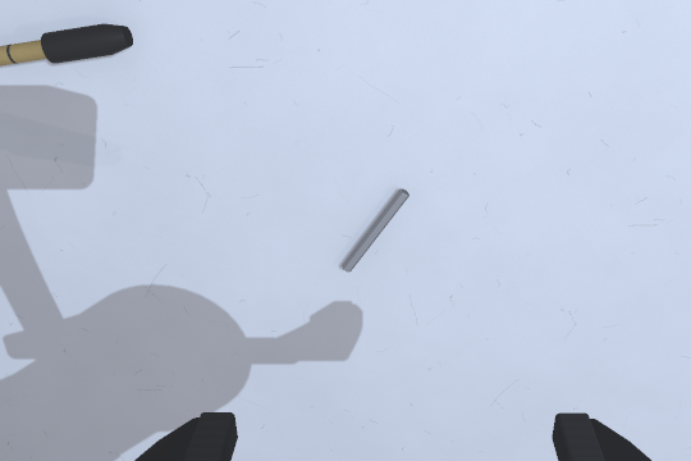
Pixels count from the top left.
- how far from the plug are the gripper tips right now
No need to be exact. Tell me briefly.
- 17 cm from the fingertips.
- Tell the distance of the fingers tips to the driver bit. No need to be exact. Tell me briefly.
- It's 11 cm.
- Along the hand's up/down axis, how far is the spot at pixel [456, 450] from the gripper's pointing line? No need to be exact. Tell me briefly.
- It's 14 cm down.
